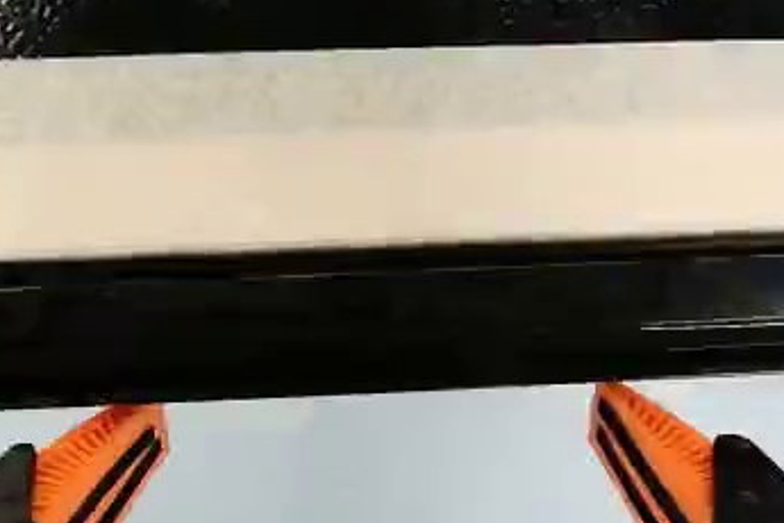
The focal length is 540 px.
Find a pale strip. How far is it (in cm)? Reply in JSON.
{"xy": [44, 158], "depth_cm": 13.6}
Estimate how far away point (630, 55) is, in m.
0.137
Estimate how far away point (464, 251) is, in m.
0.142
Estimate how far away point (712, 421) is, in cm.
95.0
